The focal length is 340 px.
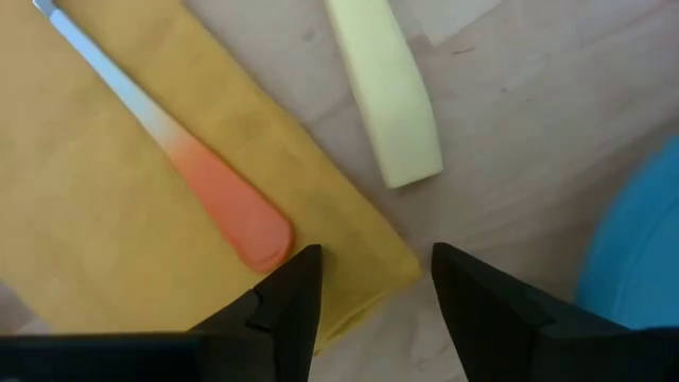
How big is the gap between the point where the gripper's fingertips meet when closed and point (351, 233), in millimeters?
10

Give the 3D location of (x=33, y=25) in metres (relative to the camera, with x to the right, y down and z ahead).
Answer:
(-0.113, -0.062, 0.125)

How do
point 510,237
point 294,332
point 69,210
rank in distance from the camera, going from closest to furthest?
point 294,332 < point 510,237 < point 69,210

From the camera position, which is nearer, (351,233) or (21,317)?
(351,233)

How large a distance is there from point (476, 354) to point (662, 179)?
0.060 metres

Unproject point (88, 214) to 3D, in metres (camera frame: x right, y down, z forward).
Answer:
(-0.095, 0.007, 0.127)

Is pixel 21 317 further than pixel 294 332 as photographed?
Yes

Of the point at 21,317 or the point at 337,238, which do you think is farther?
the point at 21,317

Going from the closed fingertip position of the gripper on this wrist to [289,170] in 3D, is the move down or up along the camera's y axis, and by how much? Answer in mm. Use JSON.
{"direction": "up", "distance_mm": 27}

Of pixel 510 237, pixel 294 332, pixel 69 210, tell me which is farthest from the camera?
pixel 69 210

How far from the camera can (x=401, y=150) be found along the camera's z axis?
101 mm

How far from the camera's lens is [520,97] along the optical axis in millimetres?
104

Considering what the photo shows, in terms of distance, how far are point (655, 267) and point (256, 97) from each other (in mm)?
129

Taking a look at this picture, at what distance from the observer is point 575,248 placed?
10.4 cm

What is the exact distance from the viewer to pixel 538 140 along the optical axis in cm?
10.4

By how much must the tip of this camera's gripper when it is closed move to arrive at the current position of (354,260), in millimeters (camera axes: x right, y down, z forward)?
(-6, 2, 0)

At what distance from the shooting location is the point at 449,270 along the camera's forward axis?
9.2 cm

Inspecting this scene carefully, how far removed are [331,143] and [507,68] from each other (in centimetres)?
5.9

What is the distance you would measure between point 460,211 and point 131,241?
11.6cm

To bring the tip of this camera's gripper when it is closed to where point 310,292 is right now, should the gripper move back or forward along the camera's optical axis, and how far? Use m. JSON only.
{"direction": "back", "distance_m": 0.024}

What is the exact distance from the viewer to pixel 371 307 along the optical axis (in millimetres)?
111

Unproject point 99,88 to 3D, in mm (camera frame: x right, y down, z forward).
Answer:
(-87, -38, 121)

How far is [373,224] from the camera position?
108mm

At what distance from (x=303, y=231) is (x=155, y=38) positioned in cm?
8.2

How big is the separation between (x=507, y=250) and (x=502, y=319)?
1.79 inches

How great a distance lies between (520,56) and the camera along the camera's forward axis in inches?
4.08

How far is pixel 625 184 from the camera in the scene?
0.331 feet
